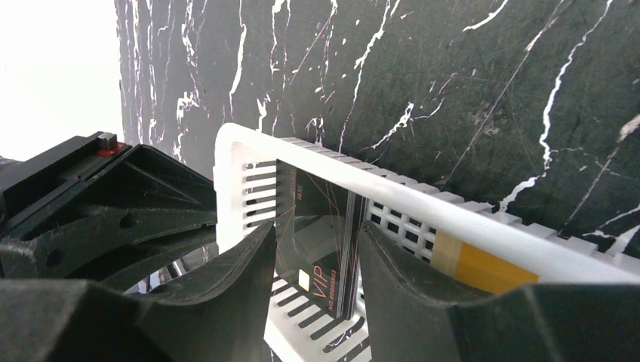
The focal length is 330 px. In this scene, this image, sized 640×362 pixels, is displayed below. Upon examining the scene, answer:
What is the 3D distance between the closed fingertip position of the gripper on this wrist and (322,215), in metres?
0.013

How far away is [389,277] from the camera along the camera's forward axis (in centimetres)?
8.7

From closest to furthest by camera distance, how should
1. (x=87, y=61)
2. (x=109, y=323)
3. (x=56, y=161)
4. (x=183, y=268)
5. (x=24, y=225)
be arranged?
(x=109, y=323), (x=24, y=225), (x=56, y=161), (x=183, y=268), (x=87, y=61)

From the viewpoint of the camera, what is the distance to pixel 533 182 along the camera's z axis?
0.101 metres

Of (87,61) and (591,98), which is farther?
(87,61)

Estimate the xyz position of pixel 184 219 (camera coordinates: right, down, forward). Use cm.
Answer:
(-7.5, 1.9, 17.9)

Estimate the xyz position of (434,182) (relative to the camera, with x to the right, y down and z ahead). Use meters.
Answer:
(0.044, -0.001, 0.127)

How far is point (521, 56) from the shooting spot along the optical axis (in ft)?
0.318

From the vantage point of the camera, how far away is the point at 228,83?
0.780 feet

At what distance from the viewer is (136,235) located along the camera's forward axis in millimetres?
161

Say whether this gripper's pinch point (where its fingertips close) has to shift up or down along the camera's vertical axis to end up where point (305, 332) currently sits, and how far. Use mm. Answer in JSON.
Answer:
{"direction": "down", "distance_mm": 55}

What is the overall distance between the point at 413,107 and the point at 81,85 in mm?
542

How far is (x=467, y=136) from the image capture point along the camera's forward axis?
114mm

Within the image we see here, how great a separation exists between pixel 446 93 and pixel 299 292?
13.0 centimetres

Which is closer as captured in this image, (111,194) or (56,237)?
(56,237)

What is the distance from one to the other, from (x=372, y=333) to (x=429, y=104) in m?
0.086

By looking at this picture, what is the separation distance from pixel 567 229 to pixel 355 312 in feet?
0.342

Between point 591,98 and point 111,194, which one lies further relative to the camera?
point 111,194

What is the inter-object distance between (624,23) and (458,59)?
0.042m

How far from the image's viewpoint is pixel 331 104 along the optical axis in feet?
0.529

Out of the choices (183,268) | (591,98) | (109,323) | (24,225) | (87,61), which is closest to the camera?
(109,323)

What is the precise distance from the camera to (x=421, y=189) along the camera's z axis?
12.1 cm

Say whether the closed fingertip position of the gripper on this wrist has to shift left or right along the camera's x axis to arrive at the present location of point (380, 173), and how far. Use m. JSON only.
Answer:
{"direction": "right", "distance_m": 0.026}

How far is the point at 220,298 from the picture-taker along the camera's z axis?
0.069m

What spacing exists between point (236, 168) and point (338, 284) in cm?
8.0

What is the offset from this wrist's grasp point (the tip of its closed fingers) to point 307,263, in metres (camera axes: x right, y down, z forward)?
(-0.005, 0.024, 0.027)

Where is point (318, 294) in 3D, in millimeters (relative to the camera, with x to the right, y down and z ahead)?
(-1, 59, 175)
